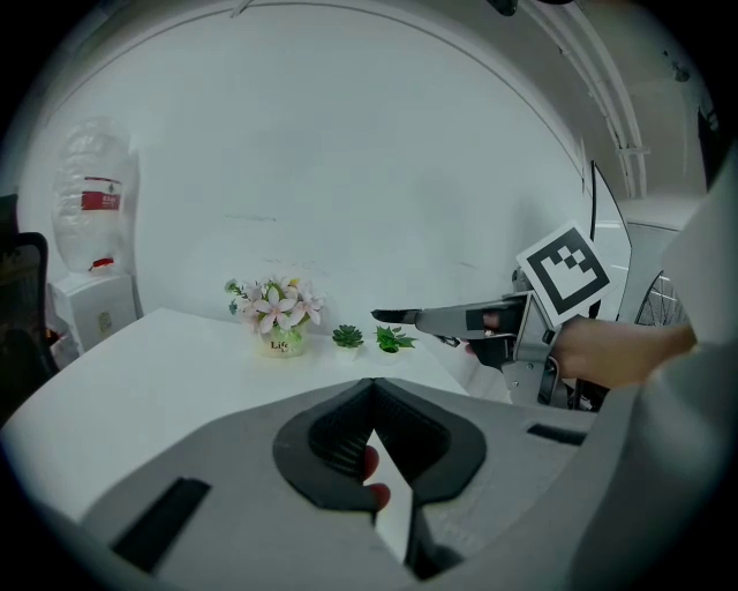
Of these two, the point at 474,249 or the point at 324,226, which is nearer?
the point at 324,226

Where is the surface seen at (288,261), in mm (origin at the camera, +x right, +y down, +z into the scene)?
(-242, -97, 478)

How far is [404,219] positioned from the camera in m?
0.523

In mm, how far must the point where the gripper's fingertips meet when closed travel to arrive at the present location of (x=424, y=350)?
487

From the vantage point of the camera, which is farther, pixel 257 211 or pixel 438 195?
pixel 438 195

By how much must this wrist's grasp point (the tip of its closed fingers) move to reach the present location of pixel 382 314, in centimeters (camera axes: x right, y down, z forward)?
(0.3, -3.3, 6.5)

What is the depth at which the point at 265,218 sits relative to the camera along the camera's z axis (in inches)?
16.88

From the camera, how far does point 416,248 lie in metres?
0.559

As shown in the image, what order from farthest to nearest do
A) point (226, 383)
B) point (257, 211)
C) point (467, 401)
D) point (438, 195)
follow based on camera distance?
point (438, 195) → point (257, 211) → point (226, 383) → point (467, 401)

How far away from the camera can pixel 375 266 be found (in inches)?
21.34

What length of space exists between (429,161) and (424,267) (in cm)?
36.8

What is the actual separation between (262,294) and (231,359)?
16.8cm

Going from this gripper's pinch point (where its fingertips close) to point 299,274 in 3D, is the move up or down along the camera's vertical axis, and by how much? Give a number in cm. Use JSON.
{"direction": "up", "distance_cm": 11.4}

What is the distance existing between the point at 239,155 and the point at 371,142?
400 millimetres

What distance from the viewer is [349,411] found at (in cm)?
7.7

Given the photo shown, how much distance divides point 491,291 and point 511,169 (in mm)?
581

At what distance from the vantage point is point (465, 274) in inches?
24.97

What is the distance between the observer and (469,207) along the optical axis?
0.563m

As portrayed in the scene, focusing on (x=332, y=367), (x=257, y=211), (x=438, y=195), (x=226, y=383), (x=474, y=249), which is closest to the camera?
(x=226, y=383)

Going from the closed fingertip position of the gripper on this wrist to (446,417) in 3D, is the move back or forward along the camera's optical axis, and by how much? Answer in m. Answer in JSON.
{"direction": "back", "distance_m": 0.049}

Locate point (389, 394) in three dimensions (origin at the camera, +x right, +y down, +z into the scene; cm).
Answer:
(1.0, 5.4, 8.7)

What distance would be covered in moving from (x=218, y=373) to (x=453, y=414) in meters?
0.403

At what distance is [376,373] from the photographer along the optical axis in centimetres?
39.6

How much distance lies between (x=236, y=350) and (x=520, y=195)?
3.979ft

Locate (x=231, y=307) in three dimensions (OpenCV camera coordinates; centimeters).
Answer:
(-31.2, 2.9, 32.6)

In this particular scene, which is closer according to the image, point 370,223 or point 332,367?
point 332,367

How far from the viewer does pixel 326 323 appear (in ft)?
1.823
